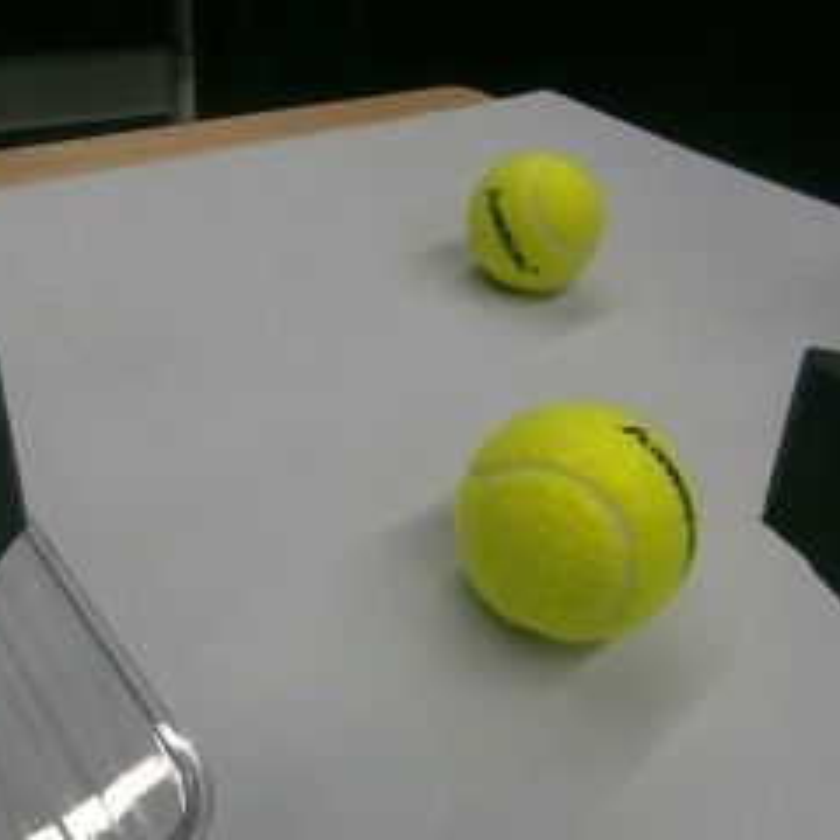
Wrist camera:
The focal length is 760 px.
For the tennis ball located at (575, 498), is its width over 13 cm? No.
